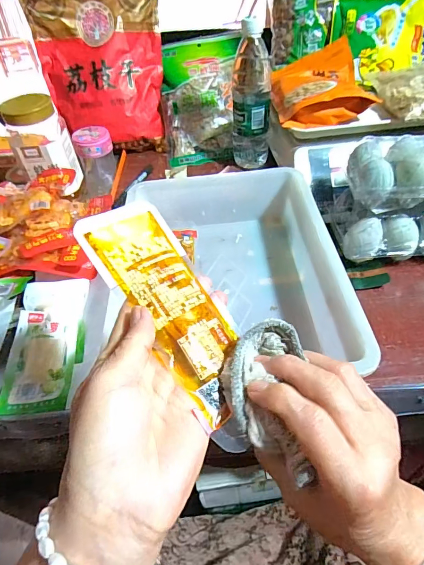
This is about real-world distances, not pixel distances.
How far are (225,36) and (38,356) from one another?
702 millimetres

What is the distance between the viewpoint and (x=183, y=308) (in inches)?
9.24

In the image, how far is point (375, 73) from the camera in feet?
2.043

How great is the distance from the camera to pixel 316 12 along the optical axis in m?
0.646

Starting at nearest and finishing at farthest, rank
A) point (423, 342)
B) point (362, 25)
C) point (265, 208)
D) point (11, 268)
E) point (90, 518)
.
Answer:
point (90, 518) < point (423, 342) < point (11, 268) < point (265, 208) < point (362, 25)

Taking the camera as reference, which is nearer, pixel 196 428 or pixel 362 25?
pixel 196 428

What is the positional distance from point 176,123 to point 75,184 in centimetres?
24.6

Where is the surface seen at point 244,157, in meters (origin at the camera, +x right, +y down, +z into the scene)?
(0.063, -0.244, 0.711)

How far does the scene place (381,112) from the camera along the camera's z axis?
57.5cm

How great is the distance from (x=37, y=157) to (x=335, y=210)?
1.525 ft

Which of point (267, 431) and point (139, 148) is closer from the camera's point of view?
point (267, 431)

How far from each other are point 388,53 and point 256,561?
2.830 ft

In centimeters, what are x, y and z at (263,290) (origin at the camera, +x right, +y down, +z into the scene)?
(6.7, 1.0, 47.4)

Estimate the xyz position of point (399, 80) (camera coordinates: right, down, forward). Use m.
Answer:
(0.302, -0.325, 0.588)

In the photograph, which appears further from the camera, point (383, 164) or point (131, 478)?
point (383, 164)

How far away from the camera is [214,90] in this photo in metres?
0.723

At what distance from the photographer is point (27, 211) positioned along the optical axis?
525 millimetres

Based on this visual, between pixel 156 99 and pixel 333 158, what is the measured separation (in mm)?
391

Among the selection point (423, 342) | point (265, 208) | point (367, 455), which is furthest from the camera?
point (265, 208)

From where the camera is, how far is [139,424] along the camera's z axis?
7.08 inches

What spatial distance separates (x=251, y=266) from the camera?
1.657 ft

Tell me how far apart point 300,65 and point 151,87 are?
0.285m

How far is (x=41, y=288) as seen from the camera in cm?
47.1
